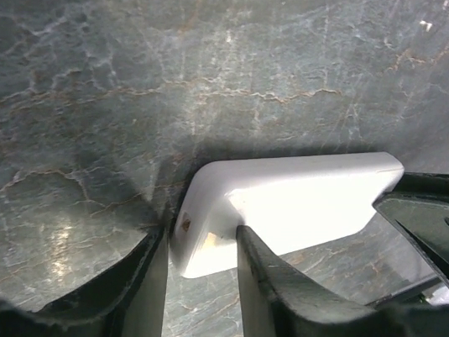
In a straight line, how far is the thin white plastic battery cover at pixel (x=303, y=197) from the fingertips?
About 4.7 centimeters.
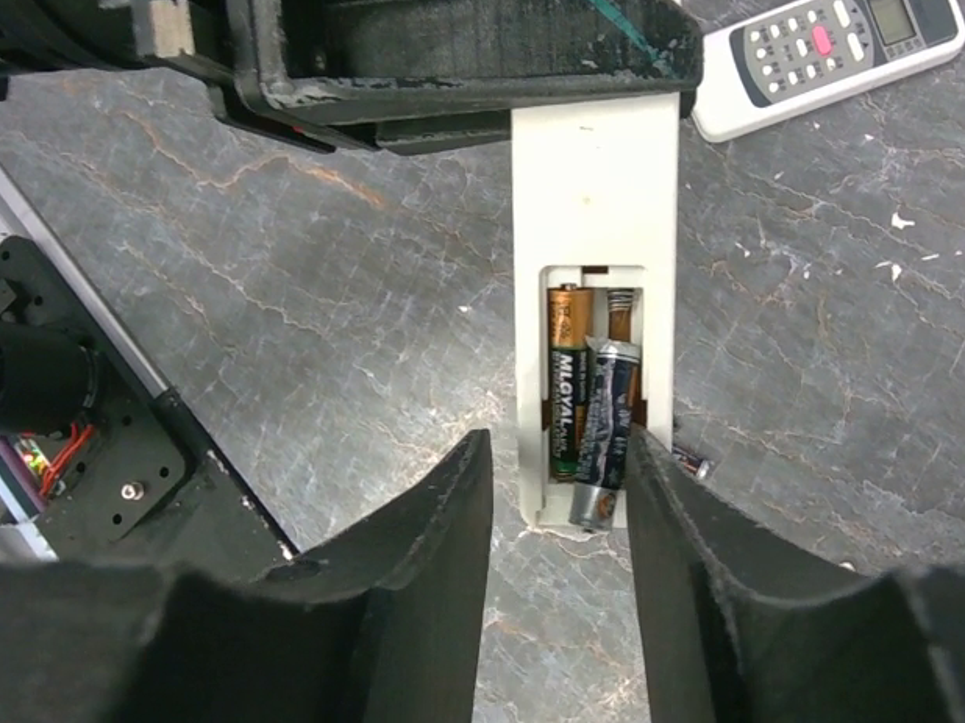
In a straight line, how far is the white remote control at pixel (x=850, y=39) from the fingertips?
About 28.8 centimeters.
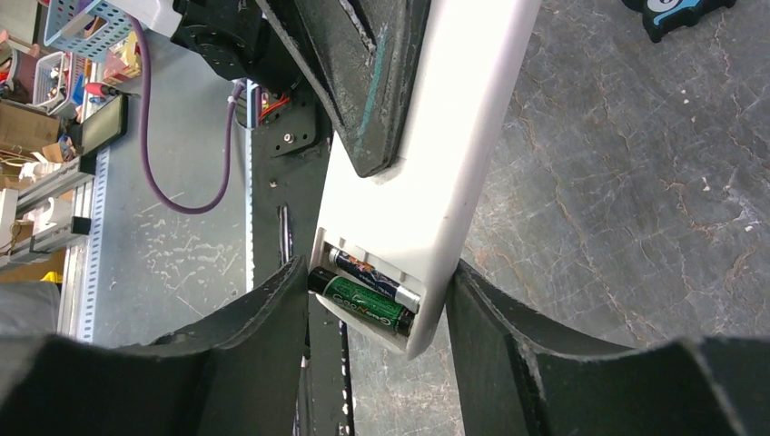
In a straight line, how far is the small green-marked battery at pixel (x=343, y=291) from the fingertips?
About 1.8 centimeters.
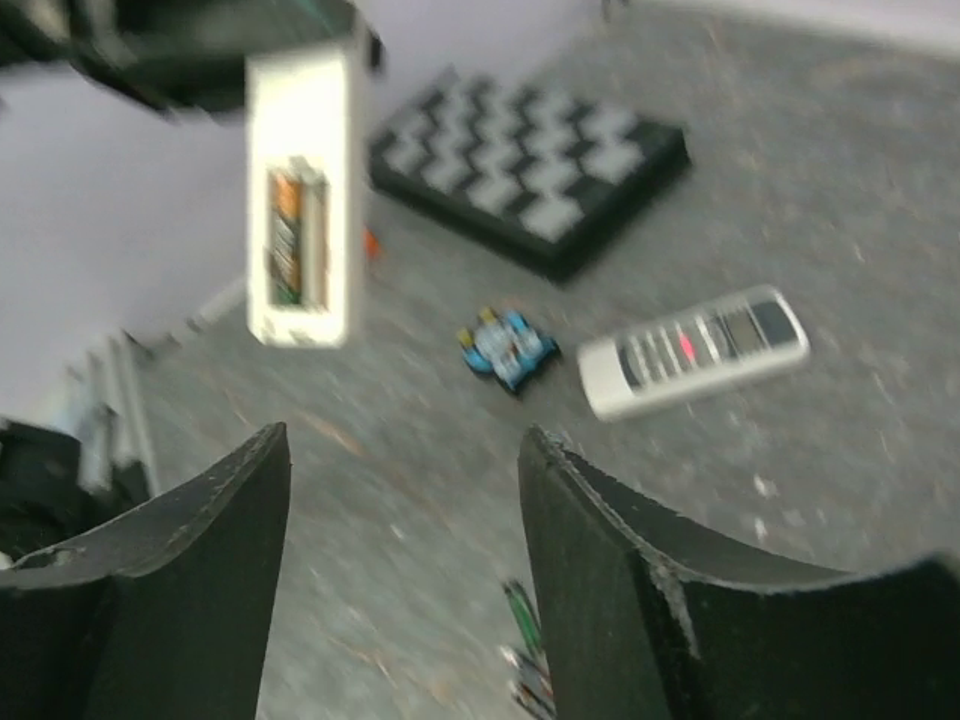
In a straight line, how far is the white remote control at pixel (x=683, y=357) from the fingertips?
About 31.5 centimeters.
